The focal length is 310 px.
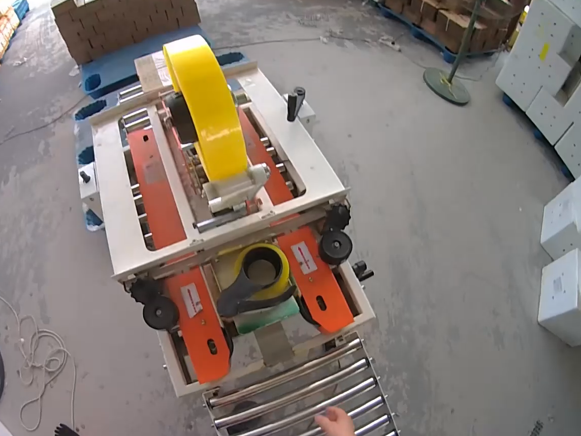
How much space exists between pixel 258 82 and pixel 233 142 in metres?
0.595

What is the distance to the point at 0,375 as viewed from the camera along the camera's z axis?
90.1 cm

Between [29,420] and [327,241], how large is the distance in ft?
5.137

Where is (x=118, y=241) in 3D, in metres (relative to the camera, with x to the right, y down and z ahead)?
(-0.361, 0.047, 0.590)

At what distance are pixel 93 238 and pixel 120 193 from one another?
85.6 centimetres

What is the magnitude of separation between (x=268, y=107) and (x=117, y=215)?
459 mm

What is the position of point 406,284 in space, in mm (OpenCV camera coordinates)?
(542, 289, 1352)

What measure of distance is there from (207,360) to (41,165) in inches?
67.72

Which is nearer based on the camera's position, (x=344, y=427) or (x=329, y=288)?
(x=344, y=427)

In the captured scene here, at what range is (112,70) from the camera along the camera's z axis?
1.794m

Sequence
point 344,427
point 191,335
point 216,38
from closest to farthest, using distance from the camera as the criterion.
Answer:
point 344,427 < point 191,335 < point 216,38

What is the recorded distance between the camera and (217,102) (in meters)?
0.308

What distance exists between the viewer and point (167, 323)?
606mm

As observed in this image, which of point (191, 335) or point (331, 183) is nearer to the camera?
point (191, 335)

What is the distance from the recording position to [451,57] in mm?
2337

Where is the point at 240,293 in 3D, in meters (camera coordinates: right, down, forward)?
(-0.089, 0.138, 0.559)

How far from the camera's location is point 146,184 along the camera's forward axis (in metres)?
0.785

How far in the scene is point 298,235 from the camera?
72.8cm

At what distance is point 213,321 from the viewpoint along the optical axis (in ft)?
2.090

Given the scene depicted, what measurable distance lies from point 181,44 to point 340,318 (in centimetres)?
60.0

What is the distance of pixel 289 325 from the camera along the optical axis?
4.138 ft

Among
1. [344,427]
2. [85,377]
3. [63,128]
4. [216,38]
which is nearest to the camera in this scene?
[344,427]

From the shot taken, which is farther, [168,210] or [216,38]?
[216,38]
